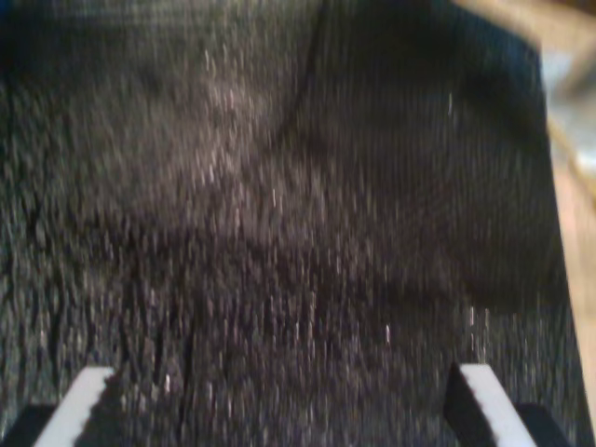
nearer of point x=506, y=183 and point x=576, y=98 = point x=506, y=183
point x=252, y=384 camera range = 391 millimeters
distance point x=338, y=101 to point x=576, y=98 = 337 millimeters
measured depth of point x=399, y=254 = 436 millimeters
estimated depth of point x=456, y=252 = 450 millimeters
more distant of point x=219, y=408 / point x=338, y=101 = point x=338, y=101
